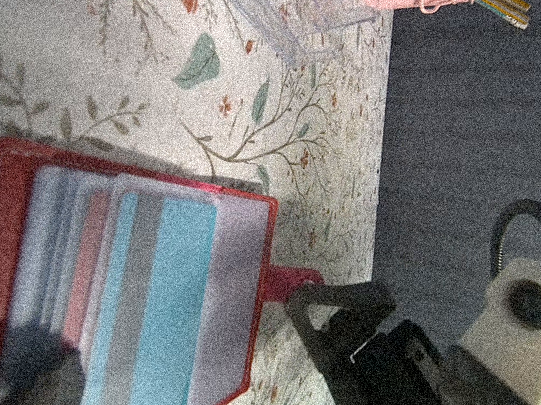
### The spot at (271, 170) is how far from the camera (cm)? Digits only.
23.3

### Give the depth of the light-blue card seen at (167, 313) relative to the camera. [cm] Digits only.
13.4

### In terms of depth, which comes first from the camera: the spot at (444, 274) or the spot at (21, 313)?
spot at (21, 313)

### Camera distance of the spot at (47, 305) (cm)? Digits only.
9.4

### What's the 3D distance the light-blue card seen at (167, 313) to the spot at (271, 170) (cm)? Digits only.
12.0

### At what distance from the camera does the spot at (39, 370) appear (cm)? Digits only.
9.5

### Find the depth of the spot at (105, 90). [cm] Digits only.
11.0

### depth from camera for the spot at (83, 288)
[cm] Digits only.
10.0

